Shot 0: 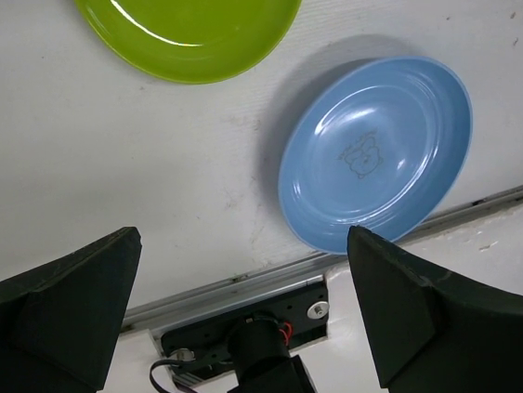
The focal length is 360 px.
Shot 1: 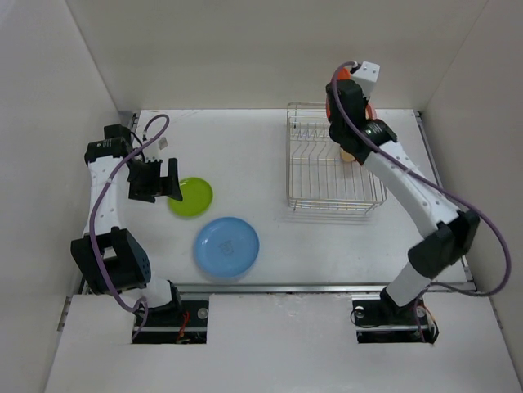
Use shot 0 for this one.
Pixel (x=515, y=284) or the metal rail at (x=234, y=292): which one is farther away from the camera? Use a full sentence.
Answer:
Of the two, pixel (x=515, y=284) and the metal rail at (x=234, y=292), the farther is pixel (x=515, y=284).
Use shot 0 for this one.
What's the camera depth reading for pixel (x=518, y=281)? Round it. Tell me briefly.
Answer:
The distance between the lens and pixel (x=518, y=281) is 57 centimetres.
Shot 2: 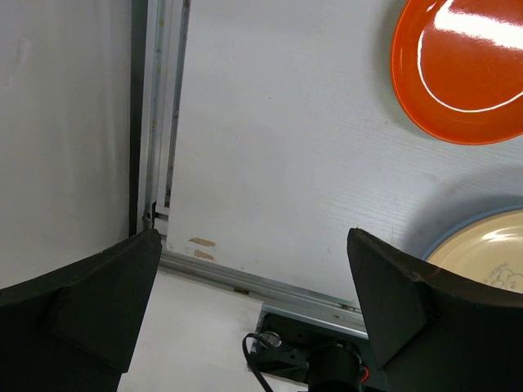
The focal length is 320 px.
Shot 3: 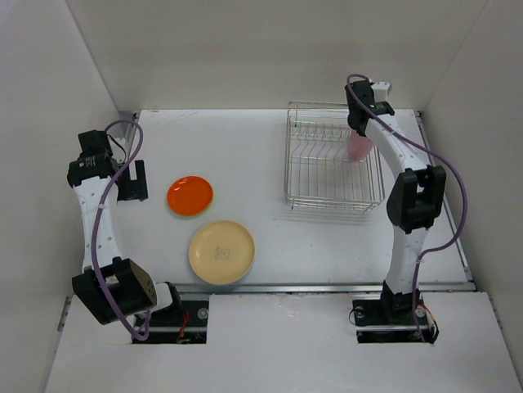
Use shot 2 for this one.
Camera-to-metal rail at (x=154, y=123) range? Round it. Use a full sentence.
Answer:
The picture puts the metal rail at (x=154, y=123) at a depth of 37 centimetres.
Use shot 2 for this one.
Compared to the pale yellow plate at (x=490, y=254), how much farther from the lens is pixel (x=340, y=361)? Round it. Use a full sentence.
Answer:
Along the optical axis, pixel (x=340, y=361) is offset behind the pale yellow plate at (x=490, y=254) by 5 centimetres.
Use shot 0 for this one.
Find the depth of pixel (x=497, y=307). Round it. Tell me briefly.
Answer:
Along the camera's viewing axis, pixel (x=497, y=307) is 7 centimetres out.
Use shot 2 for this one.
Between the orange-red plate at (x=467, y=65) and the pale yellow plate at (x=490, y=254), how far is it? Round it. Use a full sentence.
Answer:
Between the pale yellow plate at (x=490, y=254) and the orange-red plate at (x=467, y=65), the distance is 19 centimetres.
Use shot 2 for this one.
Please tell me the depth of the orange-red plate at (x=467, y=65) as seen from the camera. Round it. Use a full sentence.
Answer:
The distance from the camera to the orange-red plate at (x=467, y=65) is 26 centimetres.
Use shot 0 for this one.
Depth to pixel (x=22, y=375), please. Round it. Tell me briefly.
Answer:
Looking through the camera, pixel (x=22, y=375) is about 7 centimetres away.
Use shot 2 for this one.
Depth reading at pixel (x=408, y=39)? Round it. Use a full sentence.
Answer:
Seen from the camera, pixel (x=408, y=39) lies at a depth of 25 centimetres.
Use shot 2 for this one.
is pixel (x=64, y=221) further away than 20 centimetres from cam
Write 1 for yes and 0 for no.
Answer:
1
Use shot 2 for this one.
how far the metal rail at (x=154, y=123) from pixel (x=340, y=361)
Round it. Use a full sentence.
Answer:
Pixel (x=340, y=361) lies at a distance from the metal rail at (x=154, y=123) of about 35 centimetres.
